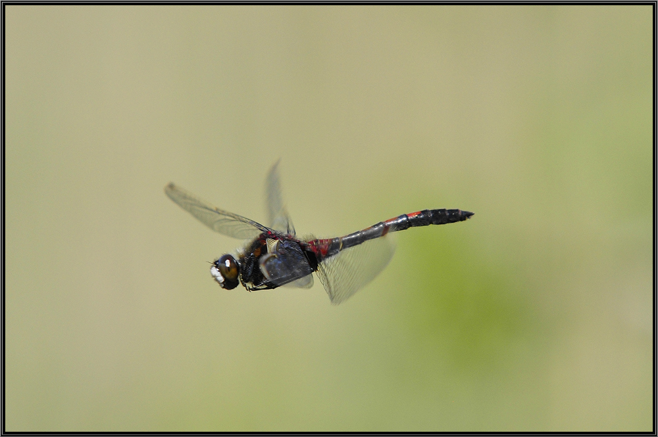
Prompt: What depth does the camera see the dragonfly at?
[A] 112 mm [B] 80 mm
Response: [B] 80 mm

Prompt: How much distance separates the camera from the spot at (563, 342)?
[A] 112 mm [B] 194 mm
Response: [A] 112 mm

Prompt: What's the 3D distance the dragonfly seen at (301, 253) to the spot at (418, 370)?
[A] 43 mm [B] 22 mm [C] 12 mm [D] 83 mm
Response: [A] 43 mm

